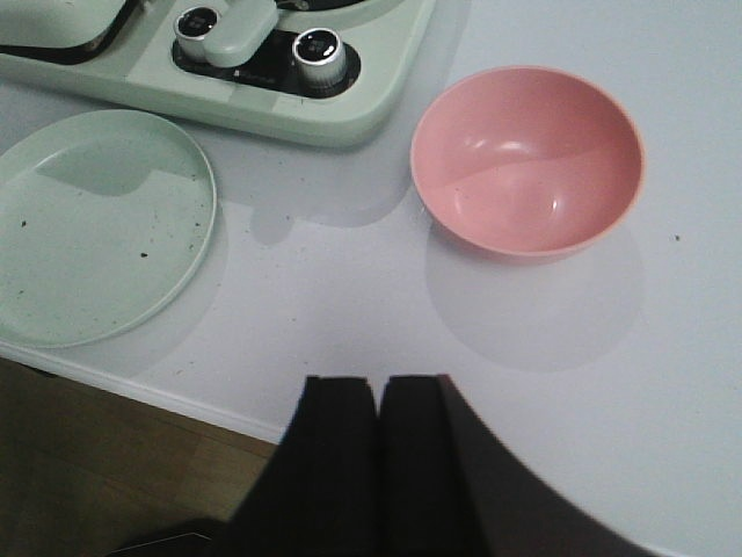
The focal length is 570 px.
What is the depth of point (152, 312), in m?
0.361
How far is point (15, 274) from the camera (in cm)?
39.7
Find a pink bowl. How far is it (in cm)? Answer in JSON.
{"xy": [526, 161], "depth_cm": 38.0}
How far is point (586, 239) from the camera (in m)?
0.335
